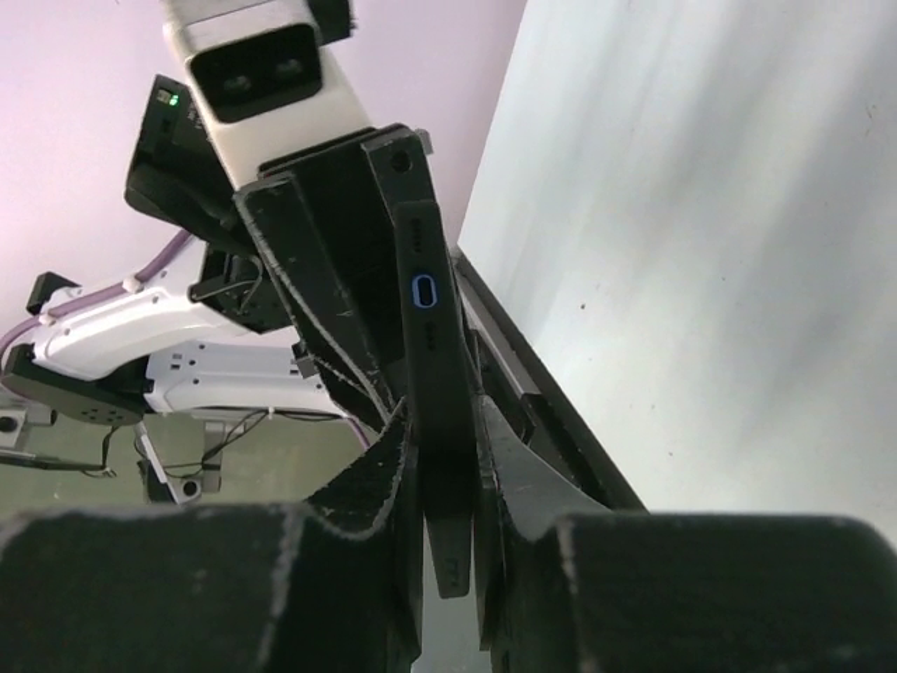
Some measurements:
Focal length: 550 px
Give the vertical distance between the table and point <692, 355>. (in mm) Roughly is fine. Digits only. 0
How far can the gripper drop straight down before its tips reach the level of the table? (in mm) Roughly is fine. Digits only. 206
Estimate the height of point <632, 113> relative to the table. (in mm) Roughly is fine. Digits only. 0
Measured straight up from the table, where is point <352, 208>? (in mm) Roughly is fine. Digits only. 230
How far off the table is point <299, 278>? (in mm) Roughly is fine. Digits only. 245
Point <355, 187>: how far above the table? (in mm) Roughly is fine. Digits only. 229
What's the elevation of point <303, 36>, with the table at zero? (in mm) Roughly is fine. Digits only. 254
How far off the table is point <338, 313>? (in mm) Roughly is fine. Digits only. 230
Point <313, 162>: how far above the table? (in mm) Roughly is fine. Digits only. 245
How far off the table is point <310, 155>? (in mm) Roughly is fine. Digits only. 246
